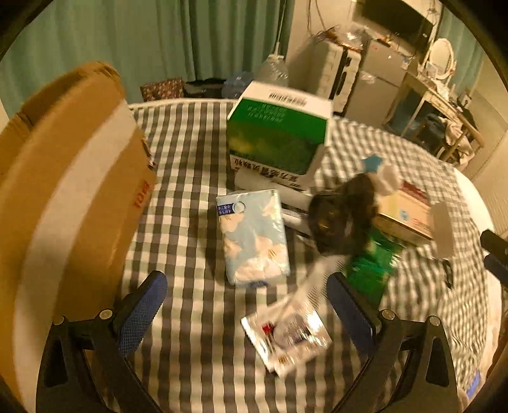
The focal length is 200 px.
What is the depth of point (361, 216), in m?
0.151
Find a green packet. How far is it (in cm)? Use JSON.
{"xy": [369, 270], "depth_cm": 14.9}
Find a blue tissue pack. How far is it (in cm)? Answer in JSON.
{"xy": [251, 222], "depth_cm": 14.9}
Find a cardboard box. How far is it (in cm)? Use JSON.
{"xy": [96, 172], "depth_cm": 9.5}
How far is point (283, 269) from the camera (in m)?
0.149
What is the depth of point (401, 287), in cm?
15.8
